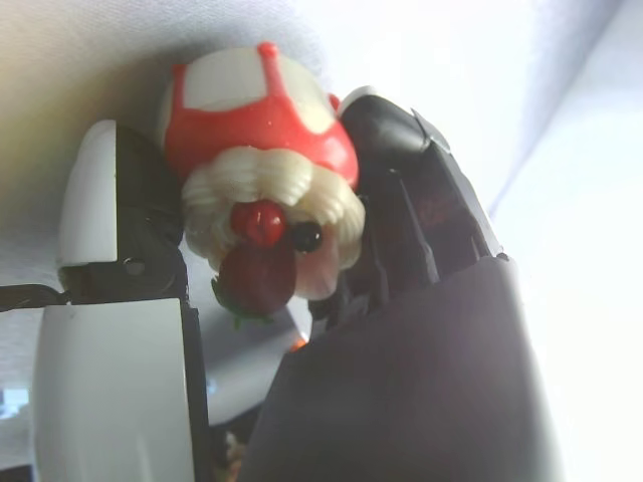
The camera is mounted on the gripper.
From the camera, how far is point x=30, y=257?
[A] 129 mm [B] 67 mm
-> [A]
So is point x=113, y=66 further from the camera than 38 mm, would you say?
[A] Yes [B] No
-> [A]
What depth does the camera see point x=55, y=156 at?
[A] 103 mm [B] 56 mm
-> [A]
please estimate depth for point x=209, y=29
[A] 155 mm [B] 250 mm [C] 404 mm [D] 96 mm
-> [D]
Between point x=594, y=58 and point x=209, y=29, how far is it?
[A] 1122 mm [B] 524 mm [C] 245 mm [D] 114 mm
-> [C]
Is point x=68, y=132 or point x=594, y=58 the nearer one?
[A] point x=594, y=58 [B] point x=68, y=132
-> [B]
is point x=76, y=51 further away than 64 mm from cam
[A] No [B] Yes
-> [B]
